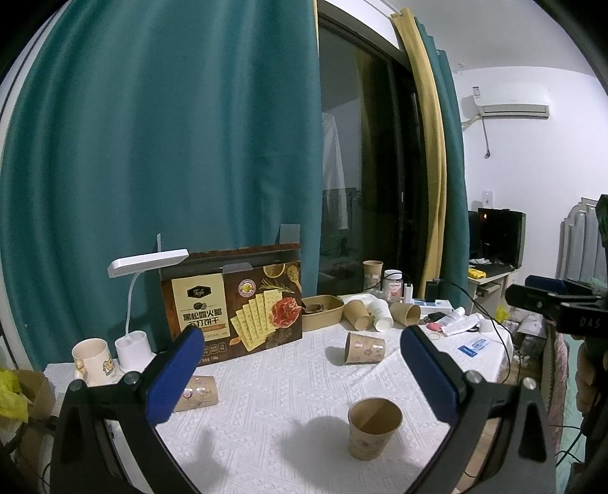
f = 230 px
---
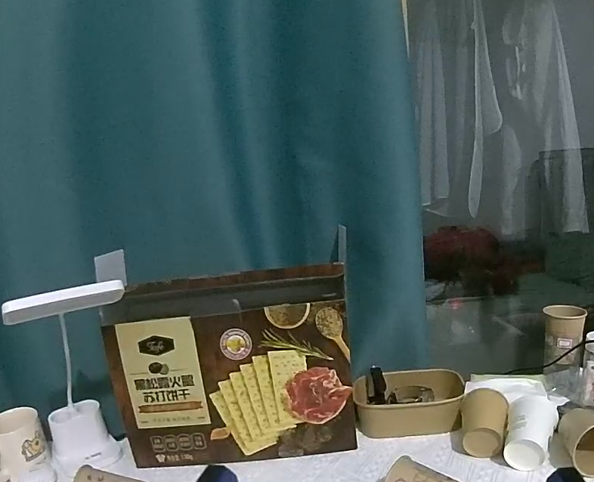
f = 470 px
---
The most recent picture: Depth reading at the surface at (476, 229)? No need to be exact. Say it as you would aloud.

one thousand three hundred fifty-nine millimetres

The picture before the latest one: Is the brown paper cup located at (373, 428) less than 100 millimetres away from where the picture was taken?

nope

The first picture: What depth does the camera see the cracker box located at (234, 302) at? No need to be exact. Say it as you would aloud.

four hundred ninety-six millimetres

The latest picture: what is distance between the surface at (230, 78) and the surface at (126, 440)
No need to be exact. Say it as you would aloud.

five hundred eighty-five millimetres

